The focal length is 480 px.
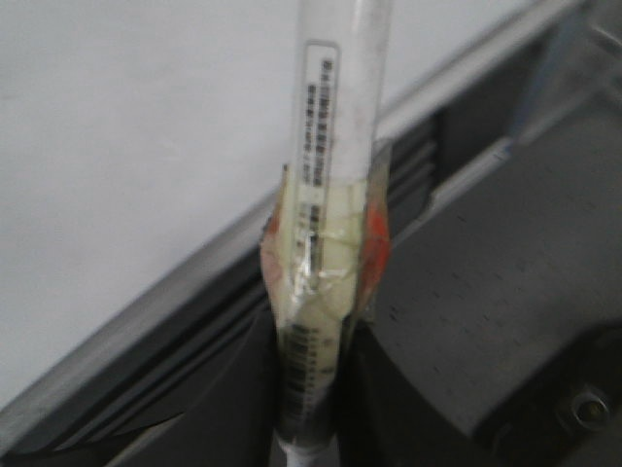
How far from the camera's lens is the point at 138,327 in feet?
0.77

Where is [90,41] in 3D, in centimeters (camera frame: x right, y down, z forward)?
(-8.0, -6.2, 17.5)

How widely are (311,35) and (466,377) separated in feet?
3.25

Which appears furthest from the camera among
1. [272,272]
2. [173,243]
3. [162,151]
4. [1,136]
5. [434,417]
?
[173,243]

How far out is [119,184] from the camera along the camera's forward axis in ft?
0.67

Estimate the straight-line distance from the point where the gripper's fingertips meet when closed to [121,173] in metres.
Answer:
0.13

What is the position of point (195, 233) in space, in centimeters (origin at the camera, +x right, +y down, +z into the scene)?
(-5.6, 0.9, 23.1)

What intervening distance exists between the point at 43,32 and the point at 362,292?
0.482 ft

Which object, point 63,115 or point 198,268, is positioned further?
point 198,268

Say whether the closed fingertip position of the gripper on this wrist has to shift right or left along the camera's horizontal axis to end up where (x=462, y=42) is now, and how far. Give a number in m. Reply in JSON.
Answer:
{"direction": "right", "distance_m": 0.076}

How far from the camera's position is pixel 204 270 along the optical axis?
23.8 centimetres

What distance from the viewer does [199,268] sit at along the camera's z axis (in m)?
0.24

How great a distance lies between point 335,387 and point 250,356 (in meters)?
0.02

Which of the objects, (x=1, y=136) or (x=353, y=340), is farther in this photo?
(x=1, y=136)

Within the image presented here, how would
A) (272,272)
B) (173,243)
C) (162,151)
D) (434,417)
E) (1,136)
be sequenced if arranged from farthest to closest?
(173,243) > (162,151) > (1,136) > (272,272) > (434,417)

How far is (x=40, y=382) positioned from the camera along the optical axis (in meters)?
0.23

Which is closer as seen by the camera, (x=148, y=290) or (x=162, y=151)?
(x=162, y=151)

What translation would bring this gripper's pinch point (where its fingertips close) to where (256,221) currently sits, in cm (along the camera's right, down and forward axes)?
(-2.7, -2.9, 12.2)

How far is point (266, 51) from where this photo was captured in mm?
204

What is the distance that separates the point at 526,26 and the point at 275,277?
22.3cm

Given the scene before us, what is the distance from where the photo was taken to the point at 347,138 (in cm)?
7.9

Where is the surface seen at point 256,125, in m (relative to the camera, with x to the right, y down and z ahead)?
(-0.025, -0.040, 0.218)

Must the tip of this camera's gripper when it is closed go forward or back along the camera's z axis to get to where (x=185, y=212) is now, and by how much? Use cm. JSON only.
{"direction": "forward", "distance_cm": 10.7}

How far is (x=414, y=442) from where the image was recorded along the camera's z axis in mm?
67

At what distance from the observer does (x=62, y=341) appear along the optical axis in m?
0.23

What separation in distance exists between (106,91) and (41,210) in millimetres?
56

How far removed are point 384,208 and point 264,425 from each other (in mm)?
51
